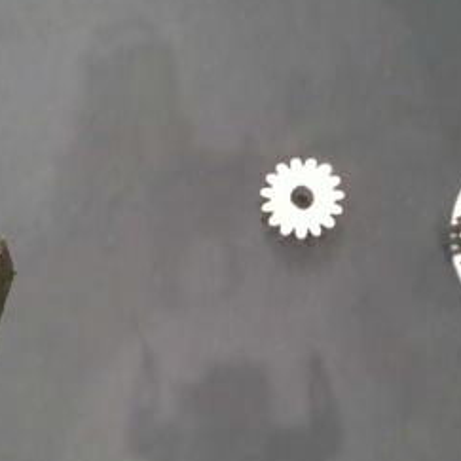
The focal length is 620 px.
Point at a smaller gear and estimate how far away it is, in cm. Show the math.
Pixel: (302, 192)
Edges: (264, 199), (342, 199)
Size in pixels = 342 - 264 = 78 px
True size: about 5.0 cm
Distance = focal length * true size / size in pixels = 620 * 5.0 / 78 = 39.7 cm
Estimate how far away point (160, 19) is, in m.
0.424
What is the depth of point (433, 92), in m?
0.419
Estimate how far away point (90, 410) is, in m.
0.400
